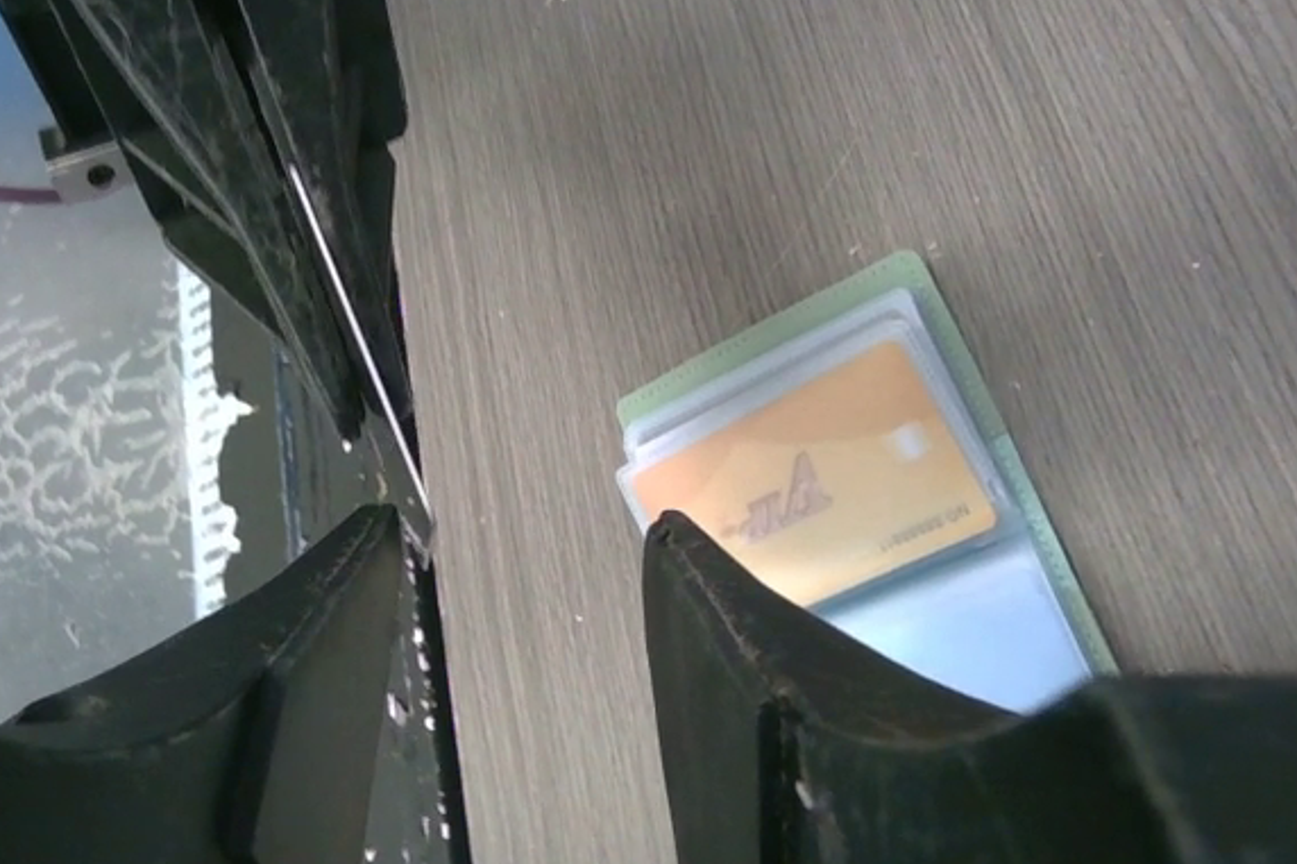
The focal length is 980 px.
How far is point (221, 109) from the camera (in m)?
0.16
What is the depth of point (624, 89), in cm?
35.0
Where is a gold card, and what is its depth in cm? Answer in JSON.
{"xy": [831, 488], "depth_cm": 26.2}
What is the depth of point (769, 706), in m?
0.07
